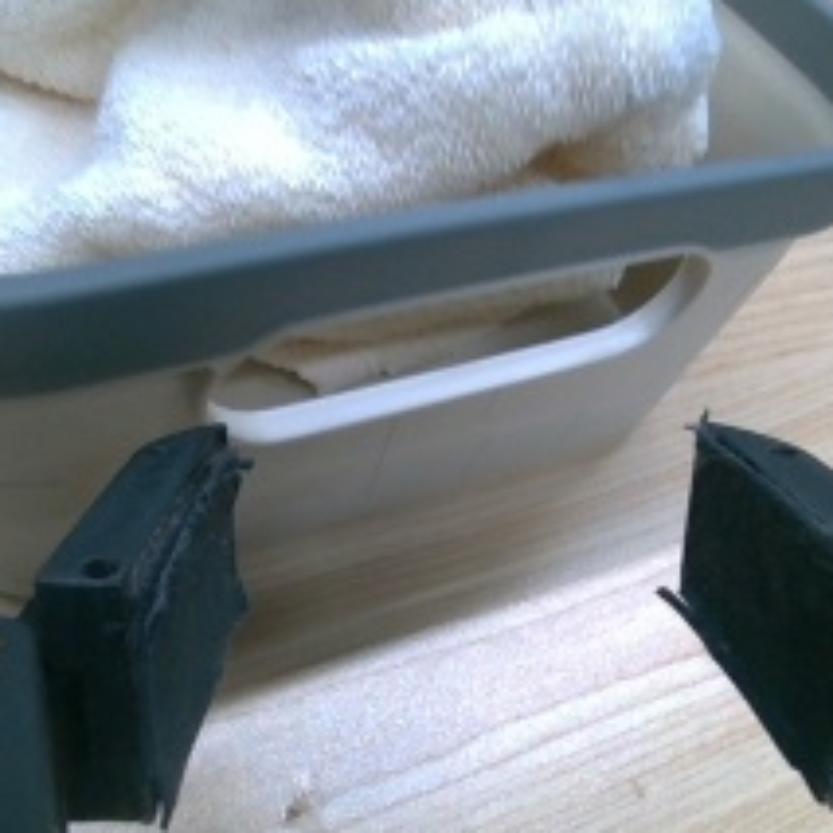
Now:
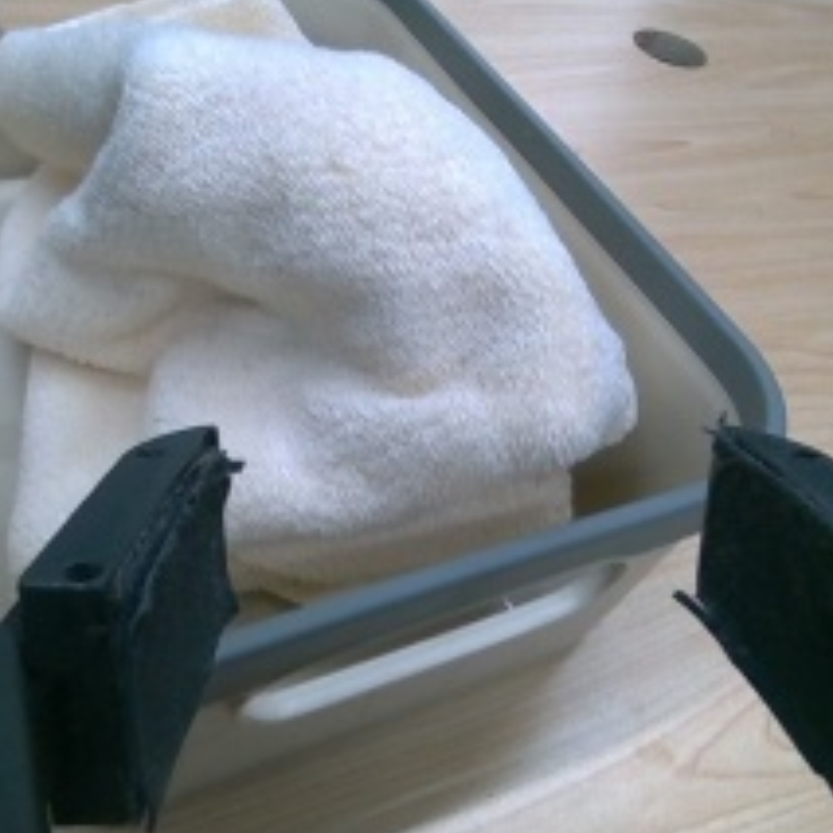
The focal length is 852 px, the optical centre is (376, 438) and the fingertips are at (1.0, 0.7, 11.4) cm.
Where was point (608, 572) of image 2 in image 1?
[686, 286]
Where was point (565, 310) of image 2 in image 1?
out of view
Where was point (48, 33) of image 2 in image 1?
out of view
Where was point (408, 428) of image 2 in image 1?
[433, 61]
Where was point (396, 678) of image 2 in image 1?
[419, 405]
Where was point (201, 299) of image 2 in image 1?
out of view
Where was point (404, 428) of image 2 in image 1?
[428, 62]
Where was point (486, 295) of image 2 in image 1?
out of view
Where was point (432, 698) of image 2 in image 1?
[462, 481]
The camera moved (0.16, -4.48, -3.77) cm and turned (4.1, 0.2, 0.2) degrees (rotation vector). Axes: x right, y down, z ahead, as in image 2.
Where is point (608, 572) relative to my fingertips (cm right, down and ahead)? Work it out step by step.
In image 1: (686, 286)
Lens distortion: small
Without the rotation = (686, 286) rotated by (-4.1, -0.2, -0.2) degrees = (679, 347)
Shift in y = 347 - 572 = -225 px
Pixels from centre = 347 - 438 = -91 px
Depth = (focal length * move down - pixels from centre * move ahead) / shift = (852 * (-4.48) - (-91) * (-3.77)) / (-225) = (-3816.96 - 343.07) / (-225) = -4160.03 / (-225) = 18.5 cm
Right of the camera = (x - centre x) * depth / focal length = (608 - 376) * 18.5 / 852 = 5.0 cm
Down from the camera = (y - centre y) * depth / focal length = (572 - 438) * 18.5 / 852 = 2.9 cm
From the fingertips = (right, down, depth) - fingertips = (5.0, 2.9, 18.5) - (1.0, 0.7, 11.4) = (4.0, 2.2, 7.1) cm
Between the fingers? no
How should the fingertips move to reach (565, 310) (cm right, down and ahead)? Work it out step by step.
In image 1: out of view, so can't triangulate
Depth: about 16.6 cm
Right of the camera = (x - centre x) * depth / focal length = (565 - 376) * 16.6 / 852 = 3.7 cm
Down from the camera = (y - centre y) * depth / focal length = (310 - 438) * 16.6 / 852 = -2.5 cm
From the fingertips = (right, down, depth) - fingertips = (3.7, -2.5, 16.6) - (1.0, 0.7, 11.4) = (2.7, -3.2, 5.2) cm
Between the fingers? no
